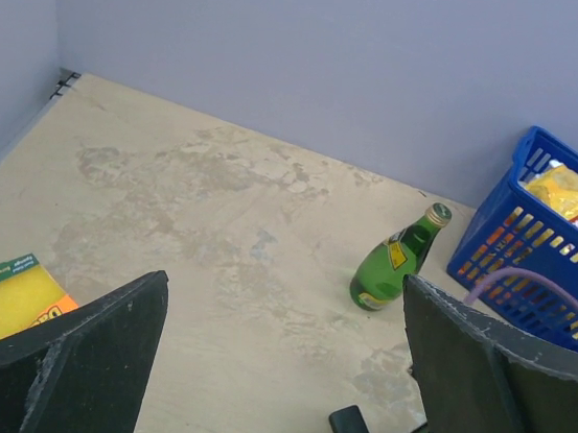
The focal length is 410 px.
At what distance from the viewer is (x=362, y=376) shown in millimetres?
497

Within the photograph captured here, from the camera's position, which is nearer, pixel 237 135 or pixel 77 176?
pixel 77 176

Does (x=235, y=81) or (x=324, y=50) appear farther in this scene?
(x=235, y=81)

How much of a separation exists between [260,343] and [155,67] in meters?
0.490

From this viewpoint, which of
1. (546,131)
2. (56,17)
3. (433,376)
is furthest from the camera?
(546,131)

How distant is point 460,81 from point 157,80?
20.30 inches

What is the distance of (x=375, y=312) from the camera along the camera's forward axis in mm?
570

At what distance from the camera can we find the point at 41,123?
1.926 ft

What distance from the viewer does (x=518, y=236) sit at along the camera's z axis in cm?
56.7

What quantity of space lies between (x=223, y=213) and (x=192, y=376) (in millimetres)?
238

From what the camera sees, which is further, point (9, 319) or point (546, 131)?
point (546, 131)

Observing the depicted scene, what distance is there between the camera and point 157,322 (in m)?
0.139

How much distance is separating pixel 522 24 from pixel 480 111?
0.150 meters

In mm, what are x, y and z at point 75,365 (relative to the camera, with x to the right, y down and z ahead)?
(-46, 33, 90)

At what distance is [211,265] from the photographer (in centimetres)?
52.8

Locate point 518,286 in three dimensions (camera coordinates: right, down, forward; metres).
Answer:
(0.354, 0.108, 0.609)

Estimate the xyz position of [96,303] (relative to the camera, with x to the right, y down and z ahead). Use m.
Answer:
(-0.052, 0.023, 0.111)

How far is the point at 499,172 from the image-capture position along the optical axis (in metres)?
0.791

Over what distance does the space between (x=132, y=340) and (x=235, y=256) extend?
0.434 m

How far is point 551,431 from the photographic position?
0.191 ft

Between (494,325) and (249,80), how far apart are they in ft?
2.173

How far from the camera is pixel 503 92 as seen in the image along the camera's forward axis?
26.64 inches

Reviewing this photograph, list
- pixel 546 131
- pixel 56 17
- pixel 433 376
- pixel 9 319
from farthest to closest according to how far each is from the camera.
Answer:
pixel 546 131
pixel 56 17
pixel 9 319
pixel 433 376
